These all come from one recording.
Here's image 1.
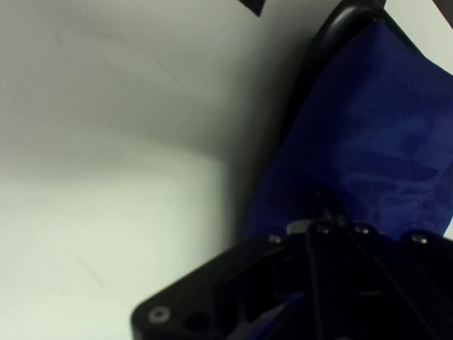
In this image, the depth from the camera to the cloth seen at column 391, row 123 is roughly 0.178m.
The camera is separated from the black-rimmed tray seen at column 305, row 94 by 0.196m.
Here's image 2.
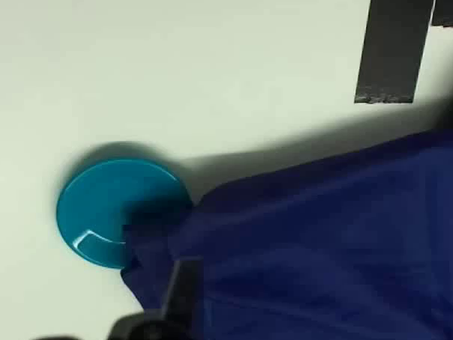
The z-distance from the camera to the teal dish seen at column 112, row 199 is 0.408m.
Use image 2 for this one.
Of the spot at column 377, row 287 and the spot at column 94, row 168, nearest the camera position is the spot at column 94, row 168.
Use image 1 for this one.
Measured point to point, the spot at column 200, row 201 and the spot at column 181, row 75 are 0.071m apart.
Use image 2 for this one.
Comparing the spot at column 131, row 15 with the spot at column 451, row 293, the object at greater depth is the spot at column 451, row 293.
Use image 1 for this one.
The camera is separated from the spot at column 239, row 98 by 0.200m.
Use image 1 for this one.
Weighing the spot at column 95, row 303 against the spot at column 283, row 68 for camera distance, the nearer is the spot at column 95, row 303.
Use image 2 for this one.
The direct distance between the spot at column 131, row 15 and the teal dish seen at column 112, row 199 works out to 0.131m.
